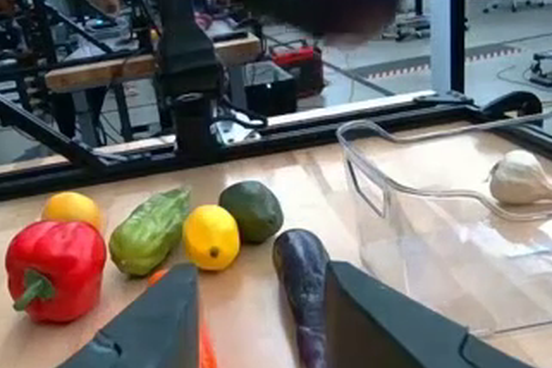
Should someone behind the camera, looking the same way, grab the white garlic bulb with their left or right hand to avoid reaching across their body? right
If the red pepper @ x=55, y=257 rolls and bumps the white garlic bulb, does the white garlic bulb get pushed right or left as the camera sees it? right
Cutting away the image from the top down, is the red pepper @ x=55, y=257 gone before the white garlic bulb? no
